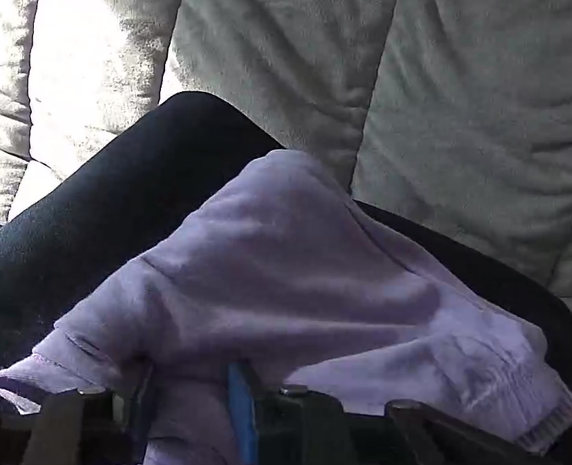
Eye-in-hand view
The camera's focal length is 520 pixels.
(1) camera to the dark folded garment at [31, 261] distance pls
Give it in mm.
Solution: 158
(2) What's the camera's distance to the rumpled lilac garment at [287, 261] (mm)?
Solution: 170
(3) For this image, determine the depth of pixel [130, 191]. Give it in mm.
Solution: 187
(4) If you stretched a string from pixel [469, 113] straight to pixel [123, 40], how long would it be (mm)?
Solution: 232
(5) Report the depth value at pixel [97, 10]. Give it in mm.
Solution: 333
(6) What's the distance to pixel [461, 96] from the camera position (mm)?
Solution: 260
